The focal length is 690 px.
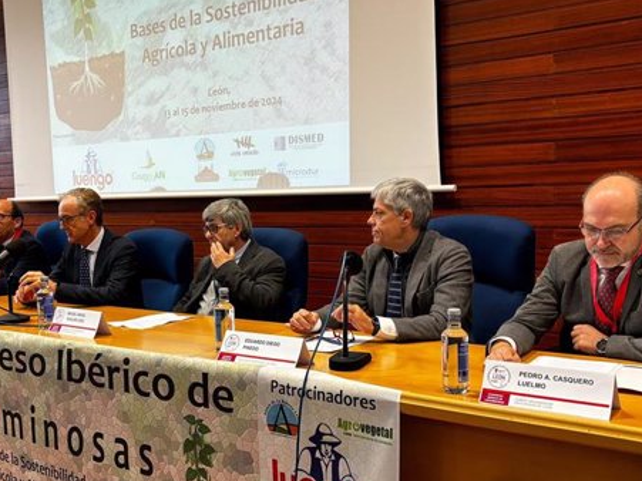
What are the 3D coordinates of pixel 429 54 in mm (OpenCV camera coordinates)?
(465, -801, 2991)

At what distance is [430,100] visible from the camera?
9.88 feet

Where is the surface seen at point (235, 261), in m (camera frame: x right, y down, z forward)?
(-0.32, 0.08, 2.59)

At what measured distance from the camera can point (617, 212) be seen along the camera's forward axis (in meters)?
1.65

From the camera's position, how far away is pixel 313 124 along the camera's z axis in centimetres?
330

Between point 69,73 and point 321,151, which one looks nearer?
point 321,151

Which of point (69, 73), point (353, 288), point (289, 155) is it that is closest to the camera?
point (353, 288)

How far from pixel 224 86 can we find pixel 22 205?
2003mm

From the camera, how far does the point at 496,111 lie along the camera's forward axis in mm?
2956

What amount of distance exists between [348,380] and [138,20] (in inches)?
122

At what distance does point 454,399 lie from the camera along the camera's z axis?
1.30 m

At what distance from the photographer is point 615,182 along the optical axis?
168cm

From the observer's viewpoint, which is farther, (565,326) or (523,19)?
(523,19)

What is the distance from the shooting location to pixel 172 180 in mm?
3843

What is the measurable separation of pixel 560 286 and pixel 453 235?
0.51 m

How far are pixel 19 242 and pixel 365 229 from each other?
1.64 m

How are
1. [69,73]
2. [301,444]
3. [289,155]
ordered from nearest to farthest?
[301,444] < [289,155] < [69,73]

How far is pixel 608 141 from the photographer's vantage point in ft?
8.93

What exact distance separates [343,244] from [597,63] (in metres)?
1.37

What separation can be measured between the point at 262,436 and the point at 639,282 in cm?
98

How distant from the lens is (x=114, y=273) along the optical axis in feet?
9.41

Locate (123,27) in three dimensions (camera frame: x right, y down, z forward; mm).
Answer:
(-1144, -1229, 3935)

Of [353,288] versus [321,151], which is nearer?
[353,288]
